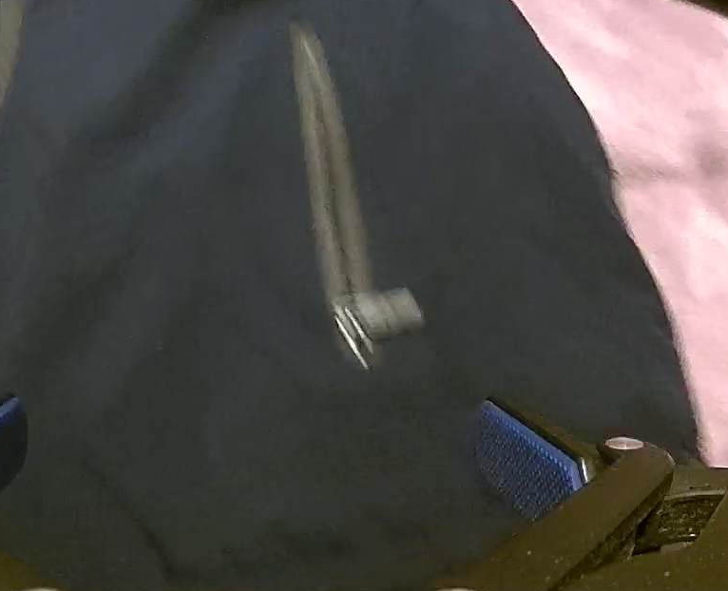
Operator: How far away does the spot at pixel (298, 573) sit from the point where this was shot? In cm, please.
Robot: 20.3
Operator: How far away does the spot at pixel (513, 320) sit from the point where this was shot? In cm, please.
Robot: 24.9
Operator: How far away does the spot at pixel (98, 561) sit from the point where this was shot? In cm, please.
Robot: 19.4
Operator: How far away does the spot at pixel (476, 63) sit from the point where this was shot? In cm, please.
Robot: 30.9
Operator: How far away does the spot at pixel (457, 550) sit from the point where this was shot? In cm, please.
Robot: 21.0
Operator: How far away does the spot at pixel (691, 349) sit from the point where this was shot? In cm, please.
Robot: 26.0
